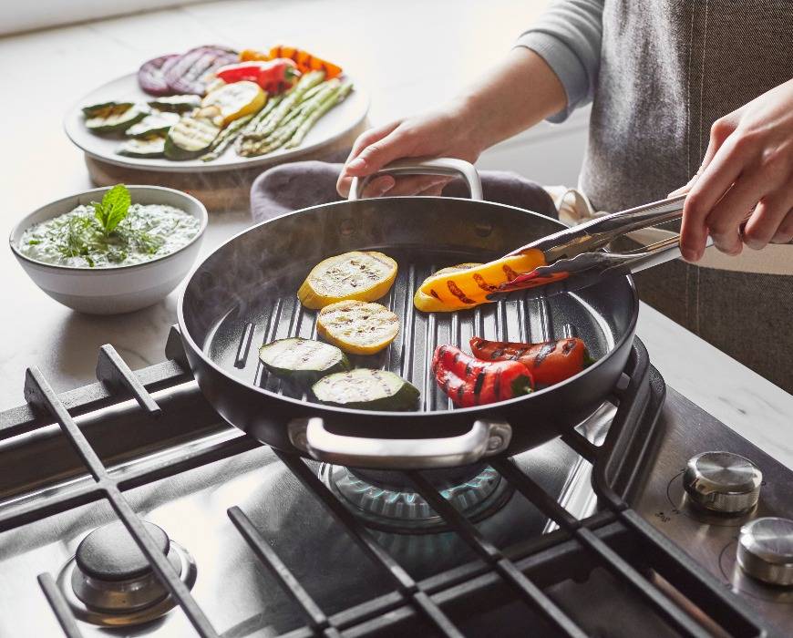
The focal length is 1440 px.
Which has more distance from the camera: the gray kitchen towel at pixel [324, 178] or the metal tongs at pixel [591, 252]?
gray kitchen towel
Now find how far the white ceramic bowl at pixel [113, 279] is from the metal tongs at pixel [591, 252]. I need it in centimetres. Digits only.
35.5
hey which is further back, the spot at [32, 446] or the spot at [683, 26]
spot at [683, 26]
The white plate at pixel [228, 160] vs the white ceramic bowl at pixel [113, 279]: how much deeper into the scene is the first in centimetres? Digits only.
22.5
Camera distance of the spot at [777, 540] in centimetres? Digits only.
76.3
